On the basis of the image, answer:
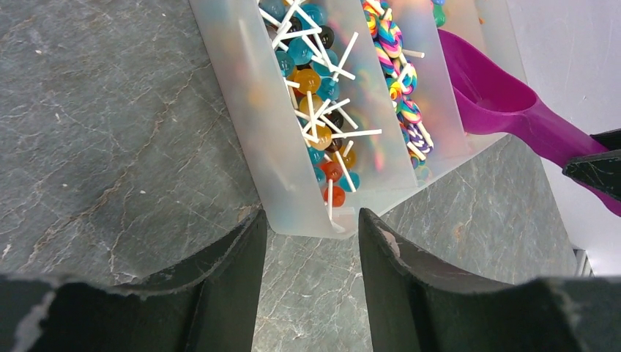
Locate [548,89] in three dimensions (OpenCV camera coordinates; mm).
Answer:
(340, -127, 458)

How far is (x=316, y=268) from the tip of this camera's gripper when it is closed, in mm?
68

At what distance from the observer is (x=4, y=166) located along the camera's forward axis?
12.1cm

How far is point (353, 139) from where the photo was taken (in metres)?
0.20

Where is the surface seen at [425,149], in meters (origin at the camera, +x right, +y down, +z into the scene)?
(0.081, -0.020, 0.233)

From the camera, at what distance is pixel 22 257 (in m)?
0.12

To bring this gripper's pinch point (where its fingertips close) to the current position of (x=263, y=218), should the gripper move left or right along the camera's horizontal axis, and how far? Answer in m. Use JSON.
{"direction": "left", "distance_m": 0.020}

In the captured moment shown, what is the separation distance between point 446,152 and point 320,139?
0.11 metres

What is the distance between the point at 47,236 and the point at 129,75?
79 millimetres

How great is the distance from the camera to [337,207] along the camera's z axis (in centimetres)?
19.0

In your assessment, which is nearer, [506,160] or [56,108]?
[56,108]

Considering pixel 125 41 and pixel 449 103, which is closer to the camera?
pixel 125 41

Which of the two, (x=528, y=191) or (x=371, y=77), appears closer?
(x=371, y=77)

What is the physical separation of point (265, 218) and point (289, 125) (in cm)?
4.2

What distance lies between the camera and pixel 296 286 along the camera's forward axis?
0.19m

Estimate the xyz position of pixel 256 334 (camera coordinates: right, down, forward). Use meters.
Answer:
(-0.033, 0.087, 0.175)

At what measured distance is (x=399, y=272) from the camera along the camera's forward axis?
0.08 meters

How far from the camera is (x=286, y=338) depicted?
186 mm

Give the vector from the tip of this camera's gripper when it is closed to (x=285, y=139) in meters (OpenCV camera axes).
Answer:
(-0.012, -0.036, -0.004)

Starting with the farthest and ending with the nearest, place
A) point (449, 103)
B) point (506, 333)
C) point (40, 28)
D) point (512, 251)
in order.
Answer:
1. point (512, 251)
2. point (449, 103)
3. point (40, 28)
4. point (506, 333)

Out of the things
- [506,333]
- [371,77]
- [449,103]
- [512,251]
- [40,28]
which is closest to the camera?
[506,333]

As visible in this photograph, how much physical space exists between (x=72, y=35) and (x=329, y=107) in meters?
0.13

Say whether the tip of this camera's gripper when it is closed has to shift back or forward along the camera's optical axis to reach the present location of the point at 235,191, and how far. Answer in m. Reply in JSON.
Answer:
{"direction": "forward", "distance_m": 0.027}

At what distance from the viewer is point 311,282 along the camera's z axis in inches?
7.88

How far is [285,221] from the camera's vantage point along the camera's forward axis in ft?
0.56

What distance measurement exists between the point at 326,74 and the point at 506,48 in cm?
23.6

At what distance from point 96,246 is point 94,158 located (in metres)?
0.04
